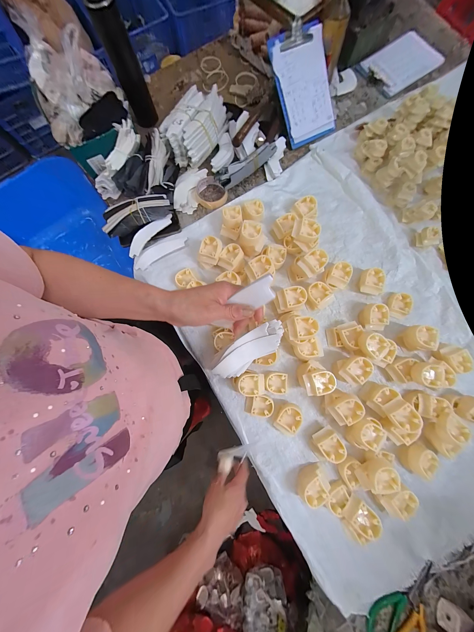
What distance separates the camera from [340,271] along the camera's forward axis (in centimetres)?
50.3

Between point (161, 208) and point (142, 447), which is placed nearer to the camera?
point (142, 447)

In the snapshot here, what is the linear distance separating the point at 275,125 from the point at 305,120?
0.083 m

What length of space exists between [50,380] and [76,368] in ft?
0.065

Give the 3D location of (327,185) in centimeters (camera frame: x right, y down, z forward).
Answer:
(25.3, -36.6, 57.6)

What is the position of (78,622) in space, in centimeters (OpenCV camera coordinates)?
(-10.5, 20.4, 13.7)

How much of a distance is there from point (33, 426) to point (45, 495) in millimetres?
45

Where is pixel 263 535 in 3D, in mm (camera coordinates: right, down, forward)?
(129, 1075, 1010)

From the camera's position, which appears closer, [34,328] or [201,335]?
[34,328]

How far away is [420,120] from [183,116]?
62.9 cm

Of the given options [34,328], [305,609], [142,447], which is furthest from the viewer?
[305,609]

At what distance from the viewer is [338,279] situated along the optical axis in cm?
49.7

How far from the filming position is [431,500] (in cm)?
44.4

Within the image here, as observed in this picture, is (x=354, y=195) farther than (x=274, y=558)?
No

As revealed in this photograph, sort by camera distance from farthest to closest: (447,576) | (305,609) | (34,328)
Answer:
(305,609)
(447,576)
(34,328)

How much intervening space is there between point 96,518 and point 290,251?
0.543m

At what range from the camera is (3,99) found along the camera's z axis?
3.724 feet

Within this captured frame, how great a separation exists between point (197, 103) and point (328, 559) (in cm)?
110.2

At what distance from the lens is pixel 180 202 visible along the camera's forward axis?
1.842 ft

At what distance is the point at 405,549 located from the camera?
0.415 metres

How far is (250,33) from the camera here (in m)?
0.612

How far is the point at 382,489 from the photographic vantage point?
1.271 feet

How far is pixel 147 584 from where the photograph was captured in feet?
0.862
